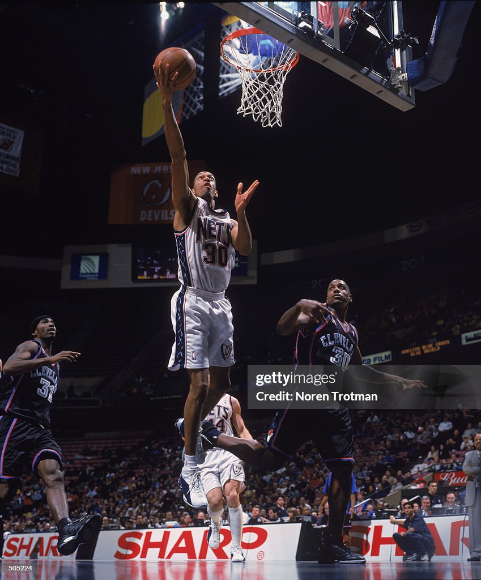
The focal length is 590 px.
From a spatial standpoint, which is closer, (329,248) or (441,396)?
(441,396)

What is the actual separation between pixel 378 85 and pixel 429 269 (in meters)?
16.4

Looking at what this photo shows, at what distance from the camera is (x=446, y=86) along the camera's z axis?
544 inches

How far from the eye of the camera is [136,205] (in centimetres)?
1902

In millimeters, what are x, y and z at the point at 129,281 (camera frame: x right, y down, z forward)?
(-3817, -302, 20453)

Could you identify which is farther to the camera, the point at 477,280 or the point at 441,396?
the point at 477,280

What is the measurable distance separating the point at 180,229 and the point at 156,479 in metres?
14.4

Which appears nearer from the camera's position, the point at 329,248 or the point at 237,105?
the point at 237,105

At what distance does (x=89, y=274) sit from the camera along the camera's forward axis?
20.9m

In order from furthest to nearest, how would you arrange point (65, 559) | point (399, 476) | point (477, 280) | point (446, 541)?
point (477, 280) → point (399, 476) → point (65, 559) → point (446, 541)

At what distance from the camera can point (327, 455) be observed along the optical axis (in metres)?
5.07

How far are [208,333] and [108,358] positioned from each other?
834 inches

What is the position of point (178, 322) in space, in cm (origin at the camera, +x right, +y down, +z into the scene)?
(-51, 27, 490)

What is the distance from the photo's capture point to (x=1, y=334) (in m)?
26.1

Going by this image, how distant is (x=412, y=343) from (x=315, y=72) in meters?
8.42

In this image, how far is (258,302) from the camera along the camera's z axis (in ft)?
83.9

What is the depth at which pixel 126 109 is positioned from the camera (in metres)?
21.2

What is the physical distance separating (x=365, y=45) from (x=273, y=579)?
5.13 m

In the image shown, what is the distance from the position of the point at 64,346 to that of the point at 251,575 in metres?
23.2

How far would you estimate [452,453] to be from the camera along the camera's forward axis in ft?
44.1

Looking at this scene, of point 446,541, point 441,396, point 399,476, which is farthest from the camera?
point 441,396

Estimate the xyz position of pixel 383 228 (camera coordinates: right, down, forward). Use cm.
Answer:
(504, -217, 2098)

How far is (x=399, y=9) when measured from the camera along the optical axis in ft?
22.7
